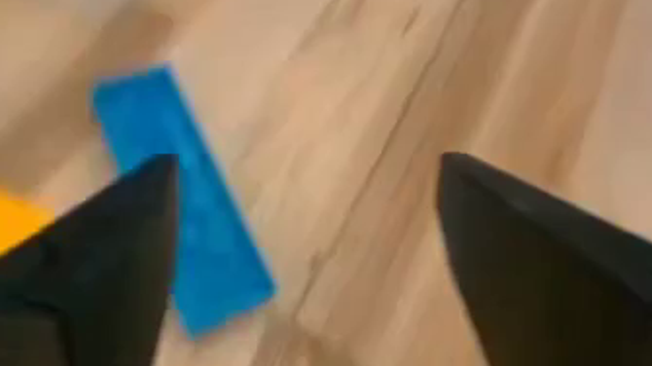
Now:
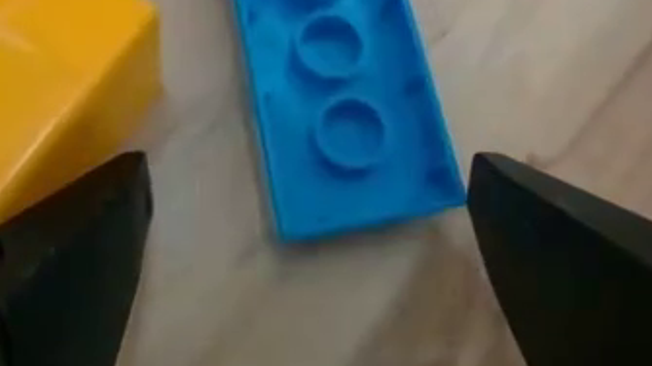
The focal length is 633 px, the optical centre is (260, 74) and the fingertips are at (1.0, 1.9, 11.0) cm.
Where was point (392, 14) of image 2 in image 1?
[223, 200]
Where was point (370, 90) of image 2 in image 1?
[219, 244]
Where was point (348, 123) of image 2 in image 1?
[211, 265]
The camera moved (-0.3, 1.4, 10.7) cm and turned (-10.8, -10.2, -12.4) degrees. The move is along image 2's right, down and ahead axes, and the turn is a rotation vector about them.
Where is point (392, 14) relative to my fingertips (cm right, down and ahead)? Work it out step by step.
Match in image 1: (223, 200)
Lens distortion: small
Without the rotation = (223, 200) rotated by (10.8, 10.2, 12.4) degrees = (322, 81)
Disparity in x = 322 - 392 = -70 px
Pixels from centre = 322 - 260 = 62 px
Depth = (focal length * move right - pixels from centre * move ahead) / disparity = (633 * (-0.3) - 62 * 10.7) / (-70) = (-189.9 - 663.4) / (-70) = -853.3 / (-70) = 12.2 cm
Right of the camera = (x - centre x) * depth / focal length = (392 - 260) * 12.2 / 633 = 2.5 cm
Down from the camera = (y - centre y) * depth / focal length = (14 - 74) * 12.2 / 633 = -1.2 cm
Offset = (right, down, depth) - fingertips = (2.5, -1.2, 12.2) - (1.0, 1.9, 11.0) = (1.5, -3.1, 1.2) cm
Between the fingers? no
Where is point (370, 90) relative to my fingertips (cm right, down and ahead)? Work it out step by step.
Match in image 1: (219, 244)
Lens distortion: small
Without the rotation = (219, 244) rotated by (10.8, 10.2, 12.4) degrees = (309, 121)
Disparity in x = 309 - 370 = -61 px
Pixels from centre = 309 - 260 = 49 px
Depth = (focal length * move right - pixels from centre * move ahead) / disparity = (633 * (-0.3) - 49 * 10.7) / (-61) = (-189.9 - 524.3) / (-61) = -714.2 / (-61) = 11.7 cm
Right of the camera = (x - centre x) * depth / focal length = (370 - 260) * 11.7 / 633 = 2.0 cm
Down from the camera = (y - centre y) * depth / focal length = (90 - 74) * 11.7 / 633 = 0.3 cm
Offset = (right, down, depth) - fingertips = (2.0, 0.3, 11.7) - (1.0, 1.9, 11.0) = (1.0, -1.6, 0.7) cm
Between the fingers? maybe
